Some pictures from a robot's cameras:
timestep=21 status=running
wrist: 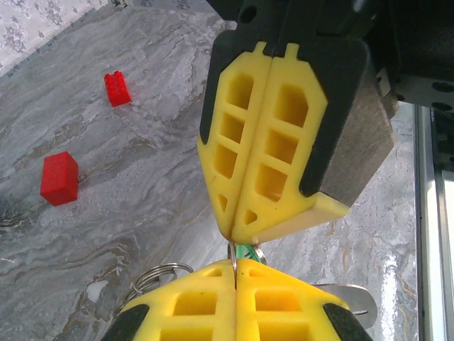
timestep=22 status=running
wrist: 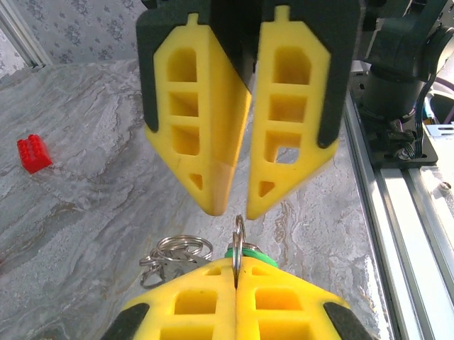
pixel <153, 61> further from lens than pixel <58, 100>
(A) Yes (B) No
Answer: B
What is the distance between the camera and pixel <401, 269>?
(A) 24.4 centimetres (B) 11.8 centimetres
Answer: A
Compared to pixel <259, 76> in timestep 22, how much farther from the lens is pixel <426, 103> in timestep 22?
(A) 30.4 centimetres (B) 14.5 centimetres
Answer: A
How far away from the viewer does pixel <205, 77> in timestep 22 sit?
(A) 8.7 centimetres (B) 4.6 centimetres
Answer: A
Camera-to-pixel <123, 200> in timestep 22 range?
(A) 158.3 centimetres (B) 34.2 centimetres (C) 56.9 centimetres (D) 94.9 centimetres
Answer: B
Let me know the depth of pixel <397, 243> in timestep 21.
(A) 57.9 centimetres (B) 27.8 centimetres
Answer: B
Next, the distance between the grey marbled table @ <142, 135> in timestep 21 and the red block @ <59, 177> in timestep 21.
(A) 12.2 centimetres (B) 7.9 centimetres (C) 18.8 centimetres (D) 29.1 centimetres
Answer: A
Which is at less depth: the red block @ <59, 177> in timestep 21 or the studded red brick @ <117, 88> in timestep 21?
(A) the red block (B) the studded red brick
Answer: A
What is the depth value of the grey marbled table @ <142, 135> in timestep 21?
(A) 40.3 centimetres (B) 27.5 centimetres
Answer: A
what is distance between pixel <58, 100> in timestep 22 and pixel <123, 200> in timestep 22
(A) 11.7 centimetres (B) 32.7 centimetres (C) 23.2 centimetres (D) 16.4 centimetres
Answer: B
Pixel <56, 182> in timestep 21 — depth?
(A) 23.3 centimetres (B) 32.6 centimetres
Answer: B
